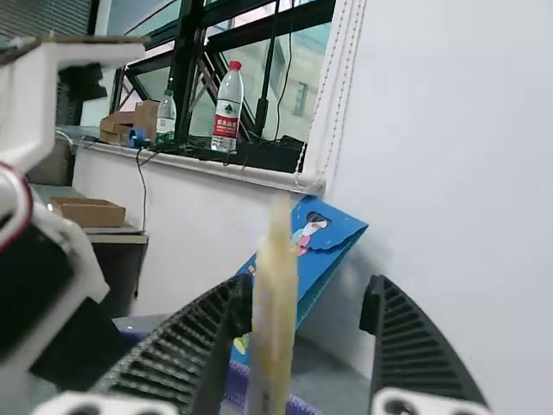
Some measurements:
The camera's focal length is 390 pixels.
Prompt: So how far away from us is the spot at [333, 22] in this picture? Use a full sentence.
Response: In camera coordinates, the spot at [333, 22] has a depth of 70.3 cm.

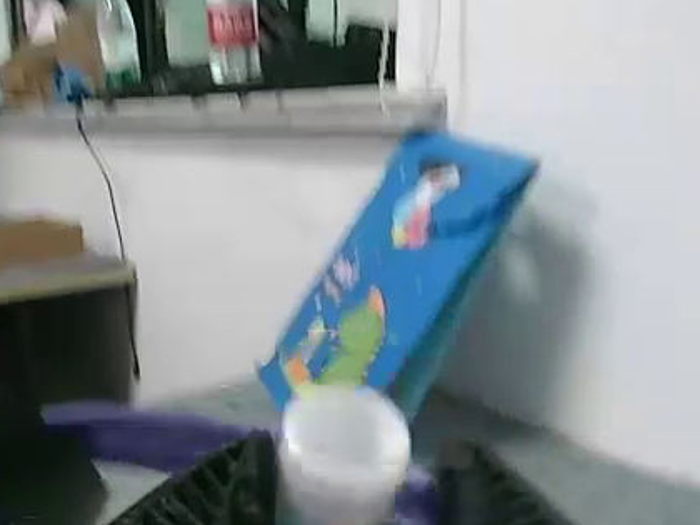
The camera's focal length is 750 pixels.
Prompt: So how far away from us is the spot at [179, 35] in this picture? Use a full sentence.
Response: In camera coordinates, the spot at [179, 35] has a depth of 162.8 cm.

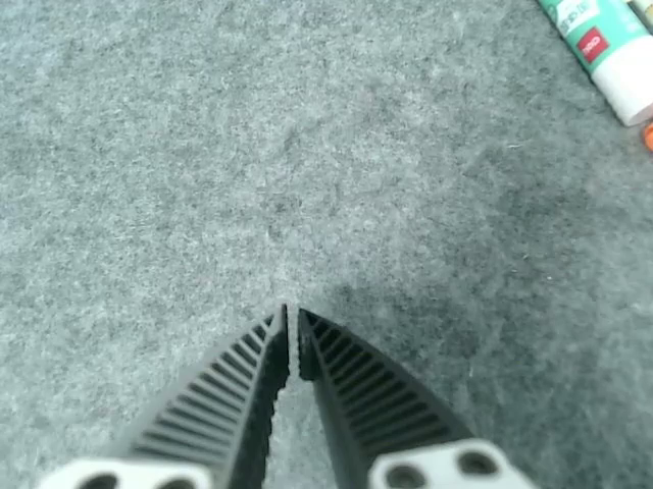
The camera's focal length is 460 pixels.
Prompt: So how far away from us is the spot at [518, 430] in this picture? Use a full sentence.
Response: In camera coordinates, the spot at [518, 430] has a depth of 13.9 cm.

